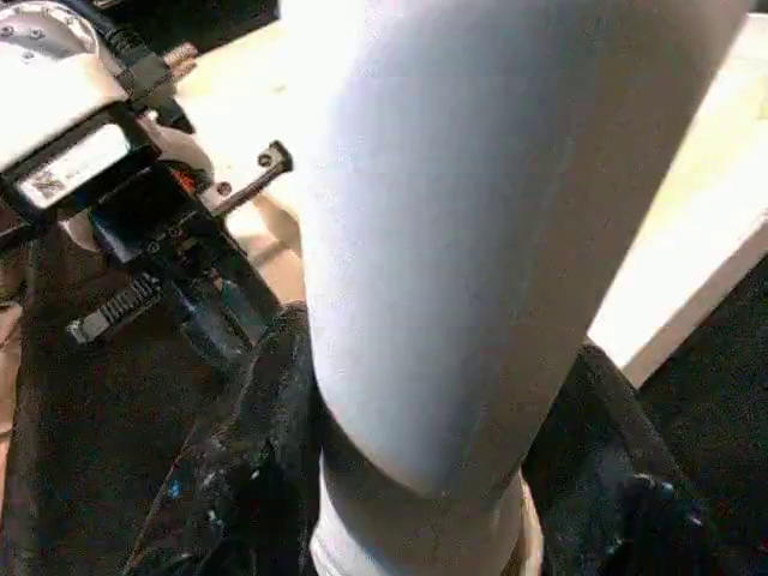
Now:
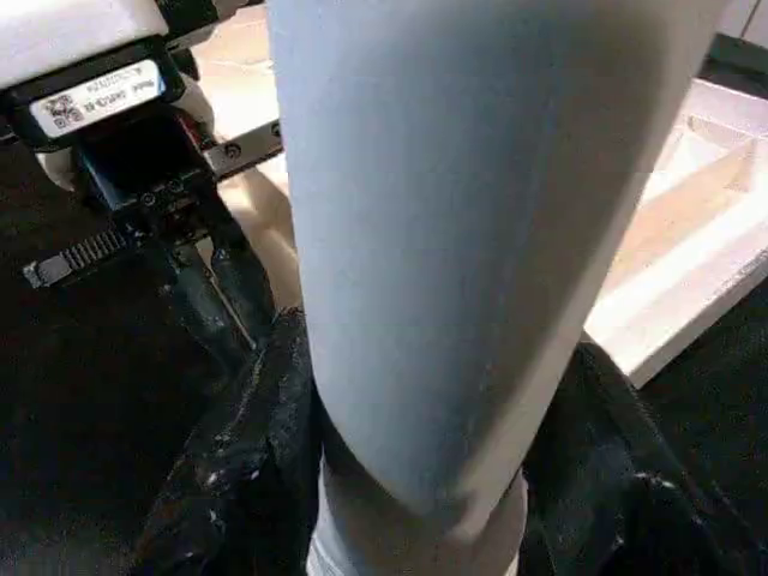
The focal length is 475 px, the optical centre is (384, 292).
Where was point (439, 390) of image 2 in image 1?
moved
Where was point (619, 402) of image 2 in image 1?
on the gripper
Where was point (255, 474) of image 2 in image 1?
on the gripper
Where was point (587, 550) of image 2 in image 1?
on the gripper
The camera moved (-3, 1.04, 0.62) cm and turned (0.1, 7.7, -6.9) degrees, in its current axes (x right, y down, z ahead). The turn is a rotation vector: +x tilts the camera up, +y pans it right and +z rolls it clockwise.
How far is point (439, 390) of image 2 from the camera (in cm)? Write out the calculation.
Same point in image 1: it moved, so can't triangulate
Depth by eye ≈ 6.0 cm
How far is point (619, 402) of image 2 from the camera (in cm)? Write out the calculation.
Same point in image 1: it moves with the camera, so can't triangulate
Depth by eye ≈ 6.3 cm
